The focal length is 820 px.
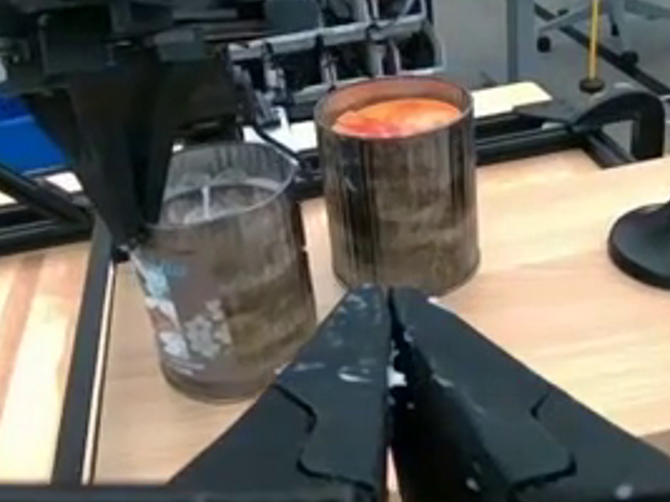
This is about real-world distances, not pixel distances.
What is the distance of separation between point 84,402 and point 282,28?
169 mm

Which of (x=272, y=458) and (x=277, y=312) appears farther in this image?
(x=277, y=312)

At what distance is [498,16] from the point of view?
370.4 cm

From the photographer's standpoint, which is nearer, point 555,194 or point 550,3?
point 555,194

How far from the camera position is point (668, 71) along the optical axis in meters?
3.02

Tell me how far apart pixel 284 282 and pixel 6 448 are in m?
0.33

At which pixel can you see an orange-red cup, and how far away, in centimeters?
[400,184], 37.0 centimeters

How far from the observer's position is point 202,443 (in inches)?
13.34

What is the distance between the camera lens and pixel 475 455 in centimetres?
6.9

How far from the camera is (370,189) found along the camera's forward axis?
375mm

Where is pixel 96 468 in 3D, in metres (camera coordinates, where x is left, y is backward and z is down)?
(0.096, -0.332, 0.087)

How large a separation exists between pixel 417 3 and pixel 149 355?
219.0 centimetres

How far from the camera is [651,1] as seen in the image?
3425 mm

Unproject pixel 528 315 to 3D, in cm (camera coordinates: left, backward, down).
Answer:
(-8.8, -38.4, 2.9)

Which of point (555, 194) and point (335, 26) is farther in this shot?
point (335, 26)

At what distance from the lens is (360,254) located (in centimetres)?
39.7

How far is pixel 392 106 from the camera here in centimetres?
39.2

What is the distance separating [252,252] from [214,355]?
51 mm

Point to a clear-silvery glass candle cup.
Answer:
[224,297]
